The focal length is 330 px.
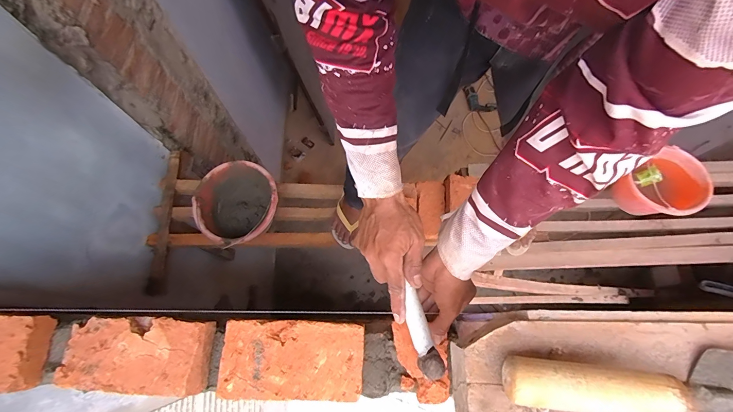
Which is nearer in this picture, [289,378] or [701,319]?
[701,319]

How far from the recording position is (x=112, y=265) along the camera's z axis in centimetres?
93.2

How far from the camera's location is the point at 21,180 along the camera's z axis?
0.721 metres

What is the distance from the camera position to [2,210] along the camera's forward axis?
68.7 centimetres

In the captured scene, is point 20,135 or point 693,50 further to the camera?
point 20,135

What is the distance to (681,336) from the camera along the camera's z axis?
0.282 m

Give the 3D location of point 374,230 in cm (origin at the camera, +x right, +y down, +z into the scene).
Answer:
(1.0, 3.1, 40.1)

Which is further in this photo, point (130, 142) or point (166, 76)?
point (166, 76)

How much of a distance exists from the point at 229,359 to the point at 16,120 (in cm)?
73.0

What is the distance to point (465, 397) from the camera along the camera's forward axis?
0.888ft

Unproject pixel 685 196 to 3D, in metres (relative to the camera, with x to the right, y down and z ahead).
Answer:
(1.056, -0.030, 1.088)

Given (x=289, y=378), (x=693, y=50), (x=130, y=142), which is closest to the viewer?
(x=693, y=50)

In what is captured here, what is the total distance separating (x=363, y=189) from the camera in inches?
16.25

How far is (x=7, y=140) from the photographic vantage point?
2.270ft

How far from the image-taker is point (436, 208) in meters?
1.139

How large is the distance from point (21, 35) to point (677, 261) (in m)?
2.013

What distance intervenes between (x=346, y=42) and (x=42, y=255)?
0.856 metres

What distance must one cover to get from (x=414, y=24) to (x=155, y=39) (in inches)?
42.28

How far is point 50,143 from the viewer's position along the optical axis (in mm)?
775

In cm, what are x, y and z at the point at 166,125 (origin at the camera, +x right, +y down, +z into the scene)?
(-73.8, -29.7, 121.1)

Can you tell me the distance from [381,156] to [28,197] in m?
0.847

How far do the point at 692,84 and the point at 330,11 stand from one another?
292 mm

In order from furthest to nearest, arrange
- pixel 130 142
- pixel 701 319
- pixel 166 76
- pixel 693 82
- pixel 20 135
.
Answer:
pixel 166 76, pixel 130 142, pixel 20 135, pixel 701 319, pixel 693 82
